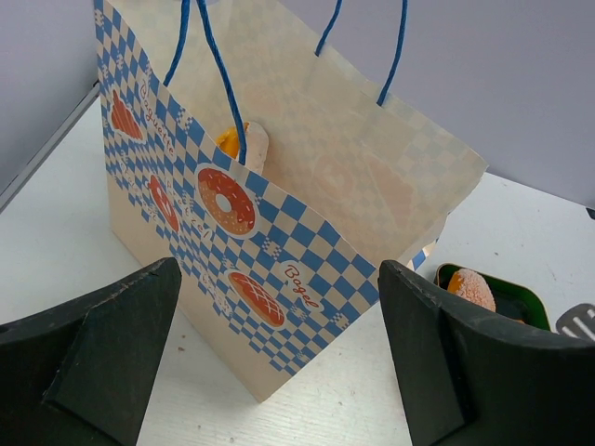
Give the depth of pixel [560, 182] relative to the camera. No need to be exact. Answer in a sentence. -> It's 758 mm away.
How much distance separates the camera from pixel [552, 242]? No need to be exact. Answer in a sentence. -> I'd say 680 mm.
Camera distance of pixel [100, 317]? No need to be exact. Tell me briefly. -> 87 mm from the camera.
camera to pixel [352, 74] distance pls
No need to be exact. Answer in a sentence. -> Pixel [352, 74] sits about 297 mm away.
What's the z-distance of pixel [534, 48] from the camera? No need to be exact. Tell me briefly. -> Approximately 566 mm.
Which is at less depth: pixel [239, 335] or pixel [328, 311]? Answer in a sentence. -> The nearer one is pixel [328, 311].
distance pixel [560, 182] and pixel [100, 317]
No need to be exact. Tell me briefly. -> 915 mm
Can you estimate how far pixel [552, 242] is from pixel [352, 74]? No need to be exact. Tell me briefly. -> Somewhere around 606 mm.
